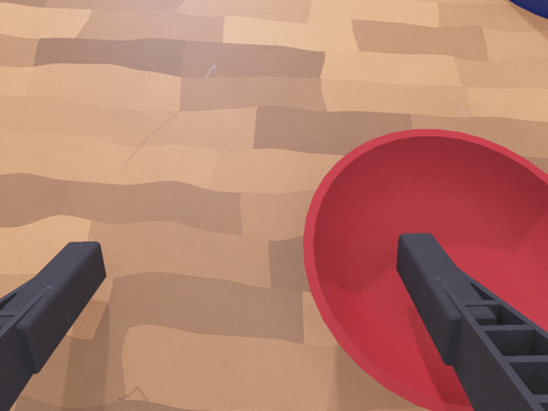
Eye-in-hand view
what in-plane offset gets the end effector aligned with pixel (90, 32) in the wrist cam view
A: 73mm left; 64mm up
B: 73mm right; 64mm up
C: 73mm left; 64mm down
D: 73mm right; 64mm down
A
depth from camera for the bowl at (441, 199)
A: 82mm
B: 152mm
B
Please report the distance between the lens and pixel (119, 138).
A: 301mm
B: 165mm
B
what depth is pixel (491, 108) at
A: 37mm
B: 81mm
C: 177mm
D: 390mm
C
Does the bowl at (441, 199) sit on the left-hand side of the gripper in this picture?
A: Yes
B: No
B
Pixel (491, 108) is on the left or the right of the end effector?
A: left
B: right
B
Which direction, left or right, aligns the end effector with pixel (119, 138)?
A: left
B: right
A
